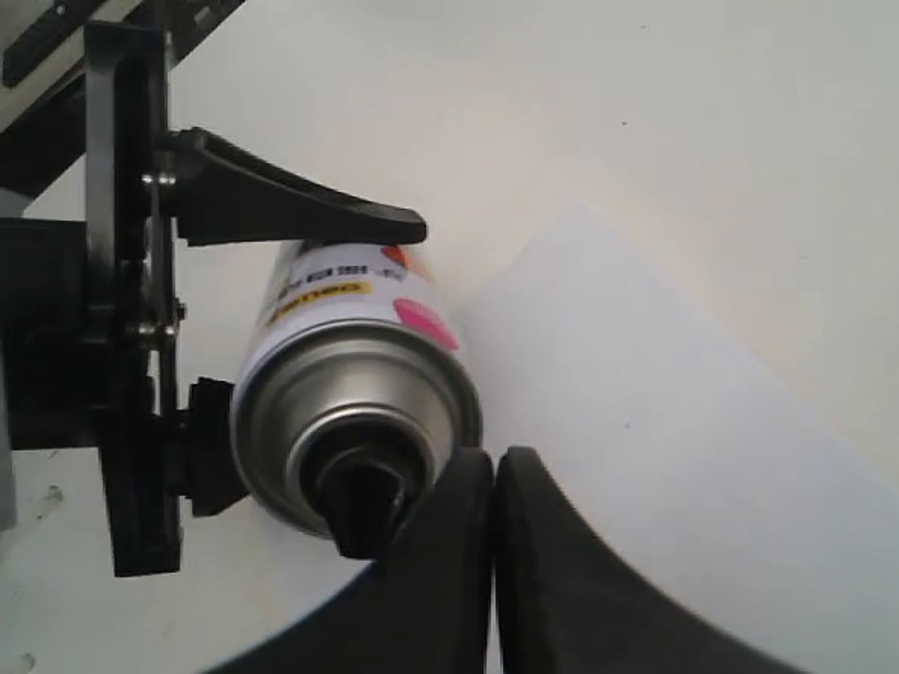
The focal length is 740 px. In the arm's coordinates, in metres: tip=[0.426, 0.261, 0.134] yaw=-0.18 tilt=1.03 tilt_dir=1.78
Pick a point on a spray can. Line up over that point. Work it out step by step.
Spray can: at (354, 399)
Where the gripper would land: (742, 668)
Gap right in the image ≈ -0.056 m
Gap up in the image ≈ 0.051 m
Image right, in the arm's axes = (cos(yaw), sin(yaw)) = (cos(-0.18), sin(-0.18)) = (0.984, -0.179)
Image up, in the arm's axes = (-sin(yaw), cos(yaw)) = (0.179, 0.984)
Move = gap right · image right + gap up · image up = -0.056 · (0.984, -0.179) + 0.051 · (0.179, 0.984) = (-0.046, 0.060) m
Target = tip + move = (0.426, 0.261) + (-0.046, 0.060) = (0.380, 0.321) m
Distance to move = √((-0.046)² + 0.060²) = 0.076 m
Already lined up (within 0.02 m)? 0.076 ≥ 0.02, so no
